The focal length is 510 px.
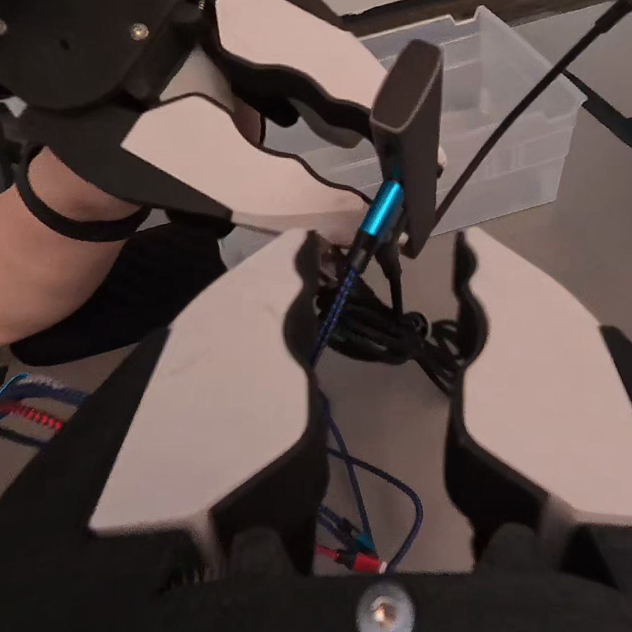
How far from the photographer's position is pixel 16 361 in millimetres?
467

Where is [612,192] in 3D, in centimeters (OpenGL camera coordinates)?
(26.0, 10.9, -39.9)

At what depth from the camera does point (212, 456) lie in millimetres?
76

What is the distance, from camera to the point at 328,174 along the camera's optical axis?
1.182 ft

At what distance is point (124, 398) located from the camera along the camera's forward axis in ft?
0.284

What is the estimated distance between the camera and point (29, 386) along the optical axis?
0.963 ft

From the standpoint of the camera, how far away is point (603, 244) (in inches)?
14.54

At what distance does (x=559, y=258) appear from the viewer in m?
0.372

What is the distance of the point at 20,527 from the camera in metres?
0.071

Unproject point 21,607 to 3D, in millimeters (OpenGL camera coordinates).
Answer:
(-31, -30, -64)

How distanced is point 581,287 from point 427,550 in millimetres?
211

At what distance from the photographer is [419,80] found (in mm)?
95

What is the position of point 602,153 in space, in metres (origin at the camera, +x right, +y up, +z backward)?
(0.273, 0.156, -0.431)
